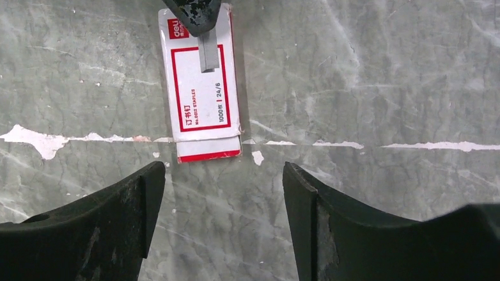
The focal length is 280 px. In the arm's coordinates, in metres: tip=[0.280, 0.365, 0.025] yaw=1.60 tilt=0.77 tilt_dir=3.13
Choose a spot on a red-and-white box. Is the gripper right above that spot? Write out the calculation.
Red-and-white box: pixel (203, 101)
Where the gripper would land: (223, 162)
Offset right in the picture ≈ -0.010 m
Offset up in the picture ≈ 0.035 m
Picture right, in the arm's axes = (cos(yaw), sin(yaw)) = (cos(1.60), sin(1.60)) = (-0.029, 1.000)
Picture up, in the arm's axes = (-sin(yaw), cos(yaw)) = (-1.000, -0.029)
Move = offset right × picture right + offset up × picture up = -0.010 × (-0.029, 1.000) + 0.035 × (-1.000, -0.029) = (-0.035, -0.011) m
Target = tip + move = (0.280, 0.365) + (-0.035, -0.011) = (0.245, 0.354) m
Length of the move = √((-0.035)² + (-0.011)²) = 0.037 m
Lined up (within 0.02 m)? 0.037 ≥ 0.02, so no
